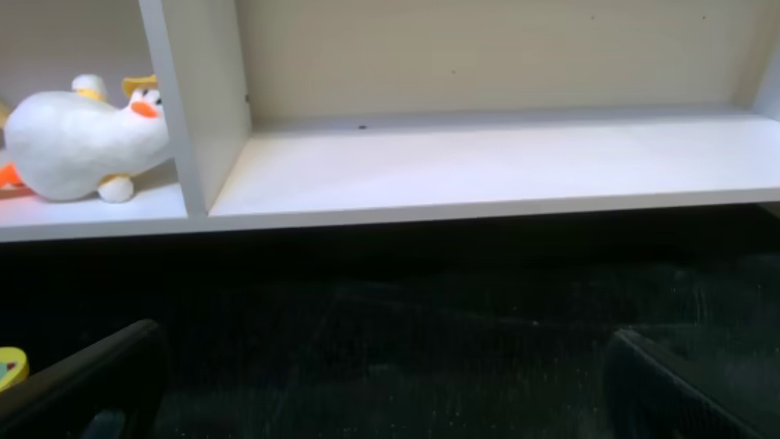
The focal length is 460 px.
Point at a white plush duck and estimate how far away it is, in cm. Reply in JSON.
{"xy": [87, 143], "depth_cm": 30.2}
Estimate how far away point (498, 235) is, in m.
0.443
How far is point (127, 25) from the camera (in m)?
0.418
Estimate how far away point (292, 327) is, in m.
0.340
